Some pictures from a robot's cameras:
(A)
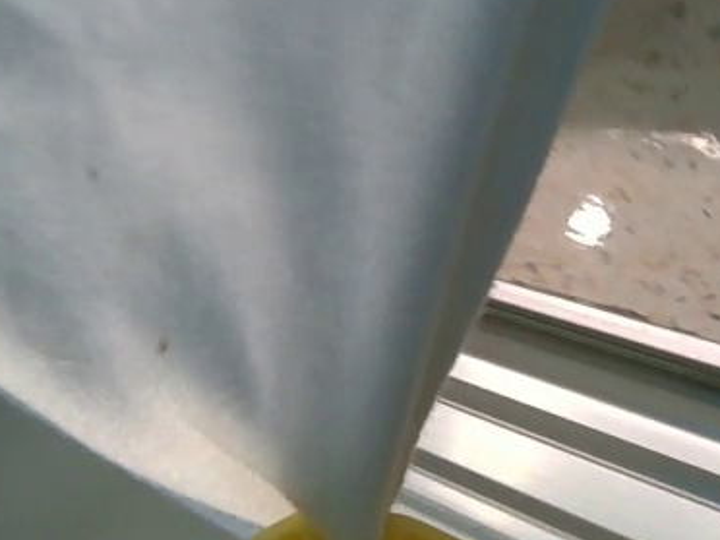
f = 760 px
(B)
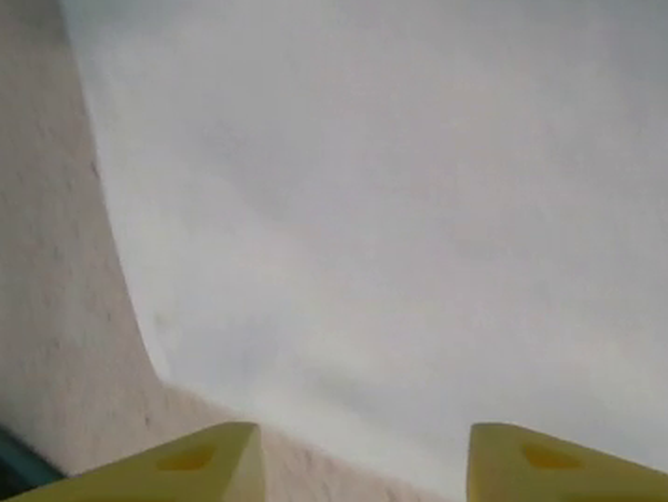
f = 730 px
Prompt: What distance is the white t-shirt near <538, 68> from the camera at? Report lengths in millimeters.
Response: Looks like 177 mm.

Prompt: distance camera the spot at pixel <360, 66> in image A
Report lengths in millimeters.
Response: About 129 mm from the camera.

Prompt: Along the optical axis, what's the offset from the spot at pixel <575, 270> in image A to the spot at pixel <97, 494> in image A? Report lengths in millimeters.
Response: Around 216 mm deeper.

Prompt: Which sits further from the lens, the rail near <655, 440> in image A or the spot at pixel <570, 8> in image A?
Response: The rail near <655, 440> in image A, it's more distant.

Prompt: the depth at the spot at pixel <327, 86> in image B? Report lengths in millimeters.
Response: Around 227 mm.

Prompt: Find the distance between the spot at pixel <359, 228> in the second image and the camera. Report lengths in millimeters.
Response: Depth: 234 mm.

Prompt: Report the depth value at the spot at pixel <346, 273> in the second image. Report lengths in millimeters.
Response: It's 243 mm away.

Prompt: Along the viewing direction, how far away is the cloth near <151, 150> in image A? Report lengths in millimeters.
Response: 162 mm, roughly.

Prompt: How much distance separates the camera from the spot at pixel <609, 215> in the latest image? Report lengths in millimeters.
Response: That's 176 mm.

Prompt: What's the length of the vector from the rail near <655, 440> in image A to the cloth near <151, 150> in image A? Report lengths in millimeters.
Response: About 126 mm, straight-line.

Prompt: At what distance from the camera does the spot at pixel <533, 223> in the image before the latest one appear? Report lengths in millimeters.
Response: Approximately 157 mm.

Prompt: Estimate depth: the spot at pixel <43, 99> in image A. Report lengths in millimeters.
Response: That's 176 mm.

